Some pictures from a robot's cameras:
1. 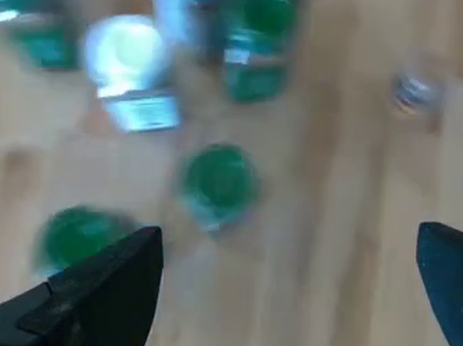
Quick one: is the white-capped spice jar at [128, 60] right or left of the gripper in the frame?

left

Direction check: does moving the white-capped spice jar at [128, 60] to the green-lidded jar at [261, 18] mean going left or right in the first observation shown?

right

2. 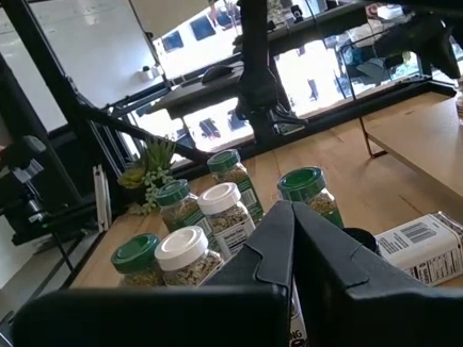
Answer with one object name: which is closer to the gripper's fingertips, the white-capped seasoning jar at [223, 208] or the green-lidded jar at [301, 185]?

green-lidded jar

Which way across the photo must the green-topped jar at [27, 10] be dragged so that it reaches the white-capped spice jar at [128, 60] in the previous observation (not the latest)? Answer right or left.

right

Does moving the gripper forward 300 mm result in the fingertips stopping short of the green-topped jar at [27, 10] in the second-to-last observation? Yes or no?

no

